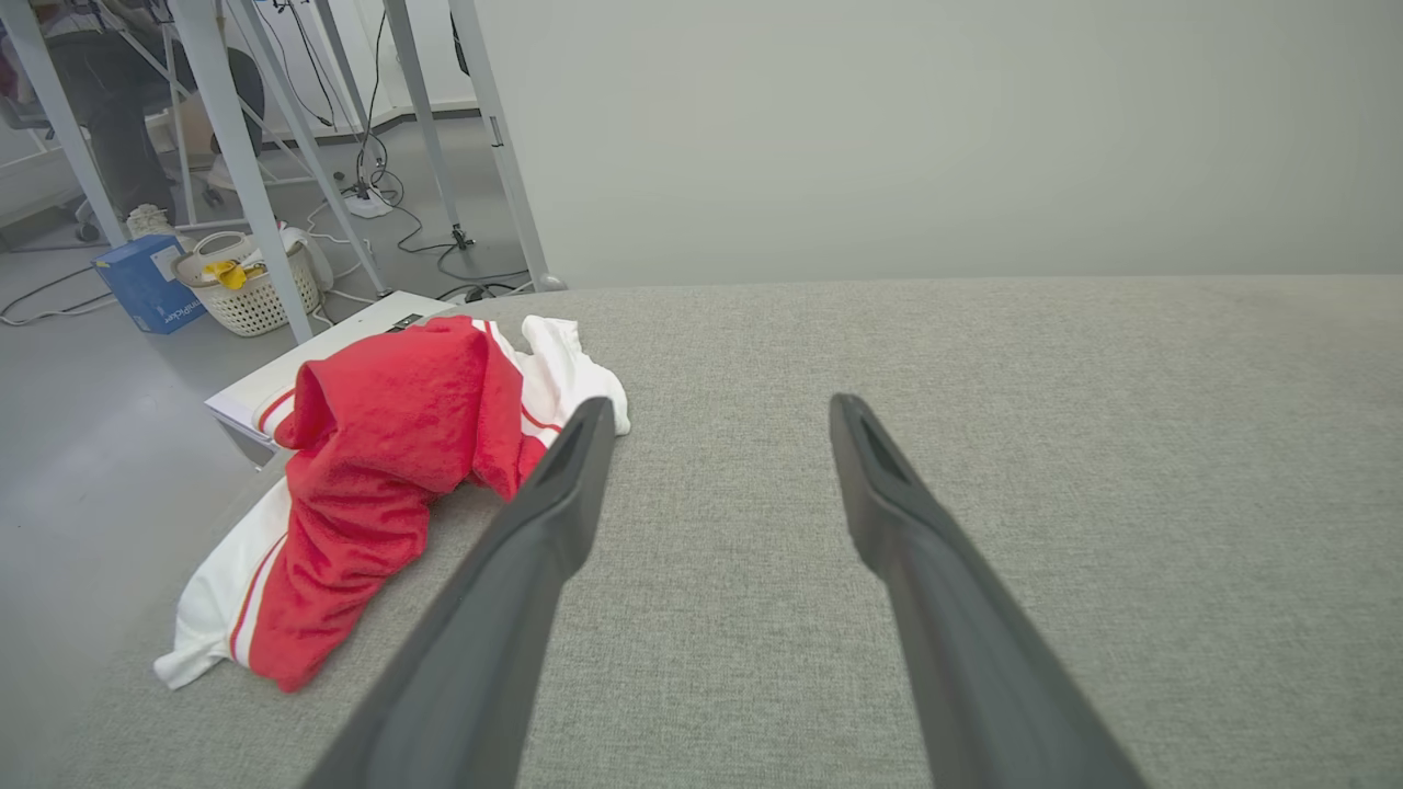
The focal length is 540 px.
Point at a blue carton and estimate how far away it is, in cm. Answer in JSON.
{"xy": [158, 299], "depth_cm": 108.6}
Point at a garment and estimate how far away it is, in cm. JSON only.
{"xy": [431, 409], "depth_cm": 22.9}
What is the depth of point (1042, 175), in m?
0.530
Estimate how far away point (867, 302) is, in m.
0.389
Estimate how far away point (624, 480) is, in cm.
26.8
